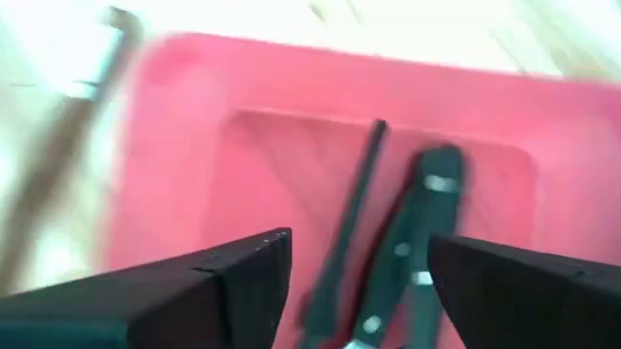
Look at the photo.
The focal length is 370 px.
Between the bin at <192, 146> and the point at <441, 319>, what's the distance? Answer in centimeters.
About 14.8 centimeters.
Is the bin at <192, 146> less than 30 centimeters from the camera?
Yes.
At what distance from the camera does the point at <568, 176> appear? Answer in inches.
About 7.2 inches.
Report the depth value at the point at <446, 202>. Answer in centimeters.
About 17.0 centimeters.
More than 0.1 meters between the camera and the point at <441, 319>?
Yes.
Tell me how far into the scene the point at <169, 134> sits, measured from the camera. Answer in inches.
About 7.7 inches.
